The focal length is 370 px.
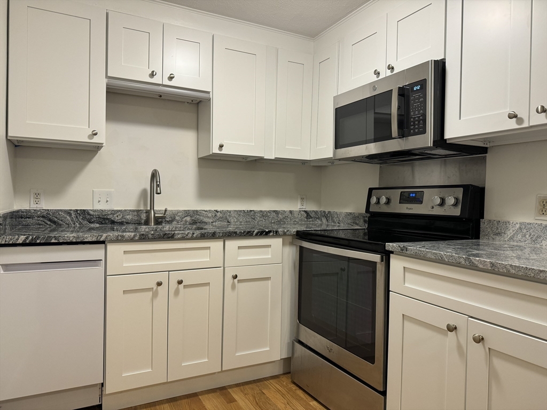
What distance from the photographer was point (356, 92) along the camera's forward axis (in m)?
2.17

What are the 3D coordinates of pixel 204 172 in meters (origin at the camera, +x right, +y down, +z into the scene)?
(-0.48, -0.23, 2.62)

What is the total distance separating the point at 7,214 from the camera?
182 cm

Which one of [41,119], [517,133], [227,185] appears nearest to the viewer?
[517,133]

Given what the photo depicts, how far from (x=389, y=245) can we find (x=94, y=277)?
1.36m

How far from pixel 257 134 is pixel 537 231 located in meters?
1.63

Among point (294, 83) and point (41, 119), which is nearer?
point (41, 119)

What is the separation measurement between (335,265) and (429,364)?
25.1 inches

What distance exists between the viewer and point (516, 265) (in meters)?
1.11

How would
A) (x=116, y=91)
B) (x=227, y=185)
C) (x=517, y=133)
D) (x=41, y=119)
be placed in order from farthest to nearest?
(x=227, y=185), (x=116, y=91), (x=41, y=119), (x=517, y=133)

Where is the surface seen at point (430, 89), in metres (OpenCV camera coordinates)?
(0.71, -0.52, 1.71)

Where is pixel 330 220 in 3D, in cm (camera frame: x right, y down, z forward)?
(45, 12, 292)

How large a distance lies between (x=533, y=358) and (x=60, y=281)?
185cm

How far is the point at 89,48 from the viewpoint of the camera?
2.00 m

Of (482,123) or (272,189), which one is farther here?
(272,189)

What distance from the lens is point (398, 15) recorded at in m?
1.95

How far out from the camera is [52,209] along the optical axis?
2166 millimetres

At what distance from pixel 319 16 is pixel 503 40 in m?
1.29

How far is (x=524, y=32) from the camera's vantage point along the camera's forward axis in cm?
141

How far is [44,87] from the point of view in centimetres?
191

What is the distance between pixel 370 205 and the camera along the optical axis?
7.86 feet

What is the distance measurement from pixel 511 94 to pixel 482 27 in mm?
331

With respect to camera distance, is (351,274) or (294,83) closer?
(351,274)
